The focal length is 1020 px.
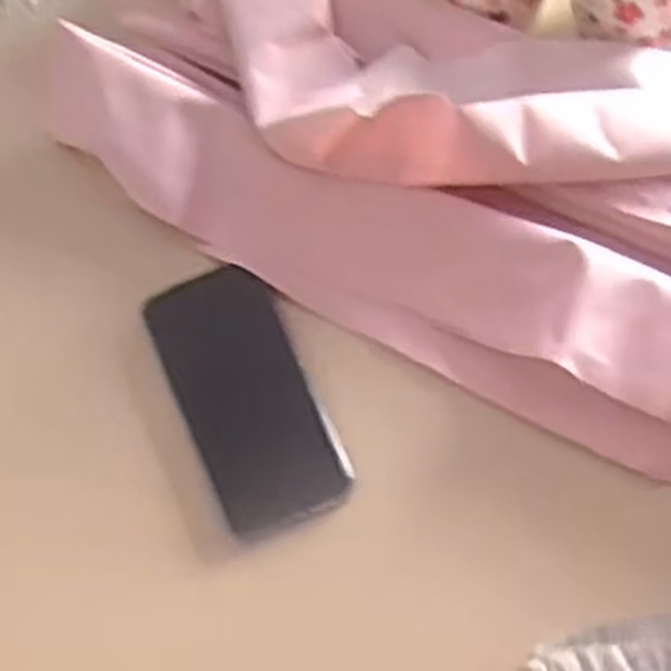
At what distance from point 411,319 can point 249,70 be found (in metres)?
0.19

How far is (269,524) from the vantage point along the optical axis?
0.60m

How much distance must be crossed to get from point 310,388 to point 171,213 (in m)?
0.14

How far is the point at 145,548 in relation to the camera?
1.998 ft

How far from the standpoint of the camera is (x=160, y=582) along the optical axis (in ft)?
1.98

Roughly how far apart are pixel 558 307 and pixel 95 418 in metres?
0.28

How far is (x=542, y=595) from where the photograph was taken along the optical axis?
56.3cm

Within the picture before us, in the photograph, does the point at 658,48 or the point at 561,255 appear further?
the point at 658,48

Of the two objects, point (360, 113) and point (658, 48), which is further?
point (658, 48)

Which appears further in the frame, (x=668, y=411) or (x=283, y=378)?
(x=283, y=378)

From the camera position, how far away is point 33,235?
677 millimetres

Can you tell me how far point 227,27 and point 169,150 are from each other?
0.09m

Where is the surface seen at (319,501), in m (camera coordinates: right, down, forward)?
(-0.010, 0.098, 0.597)

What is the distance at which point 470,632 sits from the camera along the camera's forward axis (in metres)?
0.56

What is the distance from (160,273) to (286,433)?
134mm

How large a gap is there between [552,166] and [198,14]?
0.26 meters

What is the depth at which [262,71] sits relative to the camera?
2.196ft

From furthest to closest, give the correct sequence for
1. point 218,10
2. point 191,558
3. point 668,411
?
1. point 218,10
2. point 191,558
3. point 668,411

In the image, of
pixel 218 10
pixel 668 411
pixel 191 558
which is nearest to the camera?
pixel 668 411

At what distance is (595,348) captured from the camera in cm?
56.7

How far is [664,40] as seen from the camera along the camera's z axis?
0.65m

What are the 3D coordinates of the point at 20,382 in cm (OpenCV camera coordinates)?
(-18.8, 3.1, 64.6)

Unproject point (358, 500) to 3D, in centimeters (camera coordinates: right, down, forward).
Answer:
(1.3, 9.7, 59.2)
